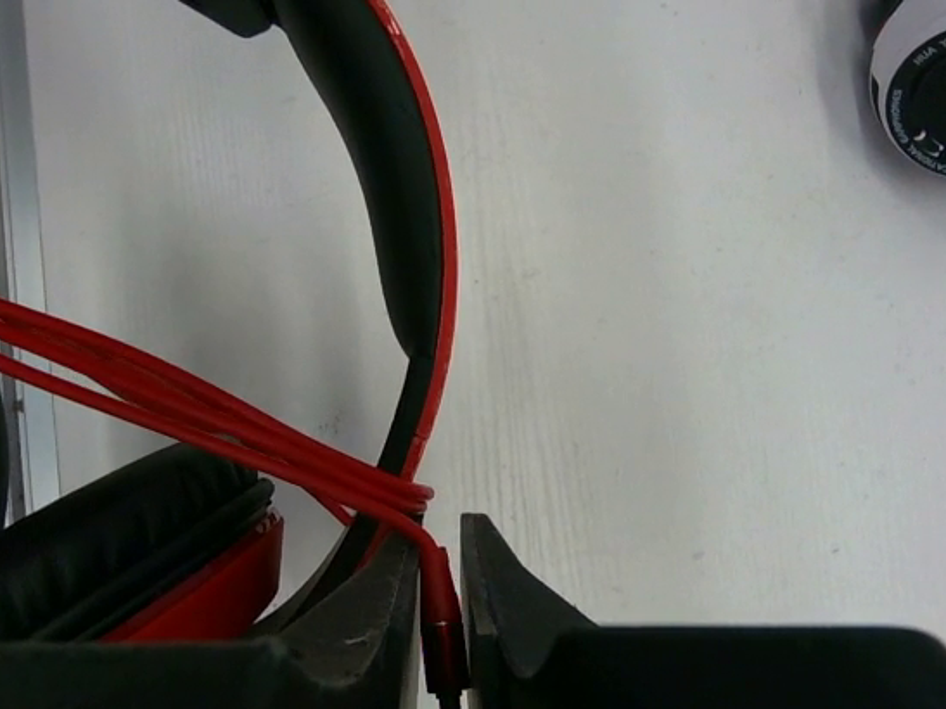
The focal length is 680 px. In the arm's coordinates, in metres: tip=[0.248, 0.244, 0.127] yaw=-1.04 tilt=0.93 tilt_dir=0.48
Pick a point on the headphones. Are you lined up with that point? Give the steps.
Headphones: at (934, 44)
Where the gripper would land if lowered vertically: (440, 526)
Offset right in the image ≈ 0.195 m
Offset up in the image ≈ 0.174 m
Image right, in the arm's axes = (cos(yaw), sin(yaw)) = (cos(-1.04), sin(-1.04)) = (0.506, -0.862)
Image up, in the arm's axes = (-sin(yaw), cos(yaw)) = (0.862, 0.506)
Move = offset right × image right + offset up × image up = 0.195 × (0.506, -0.862) + 0.174 × (0.862, 0.506) = (0.249, -0.080) m
New position = tip + move = (0.248, 0.244) + (0.249, -0.080) = (0.497, 0.164) m
Distance to move = √(0.249² + (-0.080)²) = 0.262 m
Lined up (within 0.02 m)? 0.262 ≥ 0.02, so no
